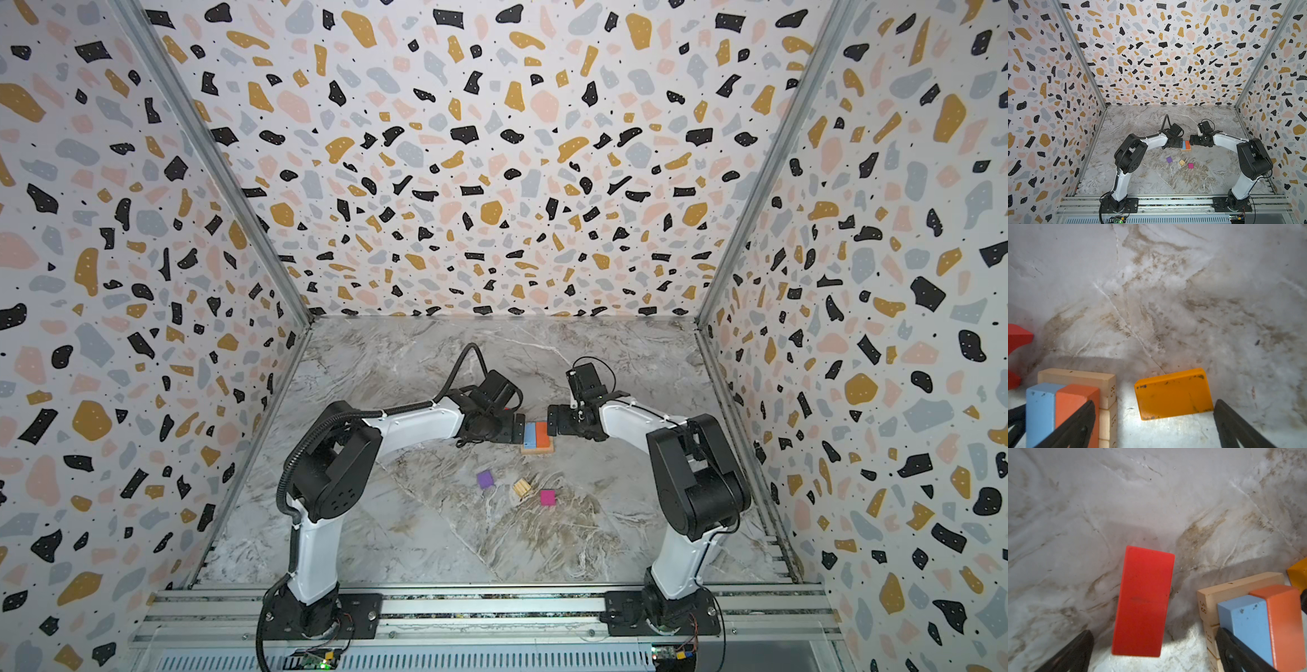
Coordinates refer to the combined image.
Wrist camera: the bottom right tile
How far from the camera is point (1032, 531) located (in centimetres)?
9.0

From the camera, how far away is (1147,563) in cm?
8.1

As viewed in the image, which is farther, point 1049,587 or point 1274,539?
point 1274,539

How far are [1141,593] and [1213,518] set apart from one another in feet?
0.285

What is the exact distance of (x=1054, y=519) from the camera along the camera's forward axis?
92mm

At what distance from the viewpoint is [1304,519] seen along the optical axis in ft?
0.432

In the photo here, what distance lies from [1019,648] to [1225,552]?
0.578 ft

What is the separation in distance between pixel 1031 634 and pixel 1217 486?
18.3 centimetres

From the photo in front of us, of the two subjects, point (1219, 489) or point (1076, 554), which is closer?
point (1076, 554)

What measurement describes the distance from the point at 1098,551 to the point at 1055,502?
0.143 ft

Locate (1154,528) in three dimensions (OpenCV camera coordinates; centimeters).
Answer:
(-0.3, -2.3, 10.5)

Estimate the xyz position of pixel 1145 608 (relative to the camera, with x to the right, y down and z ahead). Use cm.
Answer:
(-0.7, 2.9, 8.1)

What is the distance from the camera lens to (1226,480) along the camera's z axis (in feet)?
0.381

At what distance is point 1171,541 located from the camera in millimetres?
108

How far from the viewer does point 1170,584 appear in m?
0.083

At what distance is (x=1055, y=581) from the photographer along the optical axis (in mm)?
92

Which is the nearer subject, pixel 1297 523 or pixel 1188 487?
pixel 1188 487
